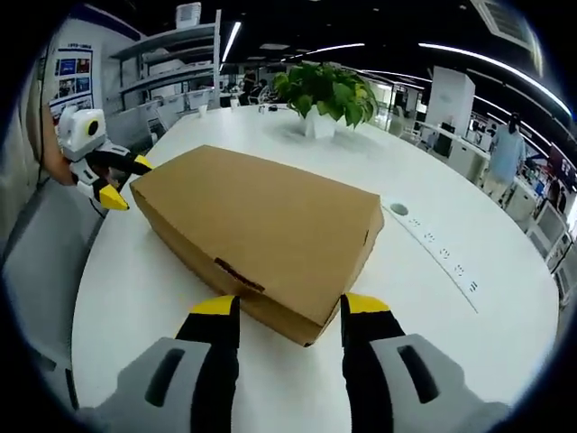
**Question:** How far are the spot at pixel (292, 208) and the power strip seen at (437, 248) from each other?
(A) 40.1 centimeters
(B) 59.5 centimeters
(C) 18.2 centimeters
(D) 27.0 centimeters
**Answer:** D

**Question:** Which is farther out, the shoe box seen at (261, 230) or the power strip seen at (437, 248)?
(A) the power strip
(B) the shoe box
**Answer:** A

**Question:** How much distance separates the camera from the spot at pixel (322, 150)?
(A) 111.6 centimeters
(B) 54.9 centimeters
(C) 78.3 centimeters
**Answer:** B

